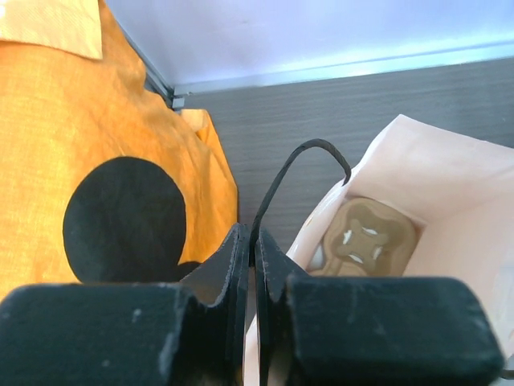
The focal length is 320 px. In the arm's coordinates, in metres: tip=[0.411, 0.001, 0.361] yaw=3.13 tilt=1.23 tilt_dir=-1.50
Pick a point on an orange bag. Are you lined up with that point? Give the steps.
Orange bag: pixel (120, 192)
Spot straight below the gripper: (309, 283)
Gap right in the image ≈ -0.150 m
Gap up in the image ≈ 0.068 m
Image right, in the arm's axes = (cos(yaw), sin(yaw)) = (cos(3.13), sin(3.13)) = (-1.000, 0.012)
Image up, in the arm's axes = (-sin(yaw), cos(yaw)) = (-0.012, -1.000)
Move = gap right * image right + gap up * image up = -0.150 * (-1.000, 0.012) + 0.068 * (-0.012, -1.000) = (0.149, -0.070) m
Goal = tip + move = (0.411, 0.001) + (0.149, -0.070) = (0.560, -0.069) m
Length of the move = sqrt(0.149^2 + (-0.070)^2) = 0.165 m
Lined up (within 0.02 m)? 0.165 >= 0.02, so no
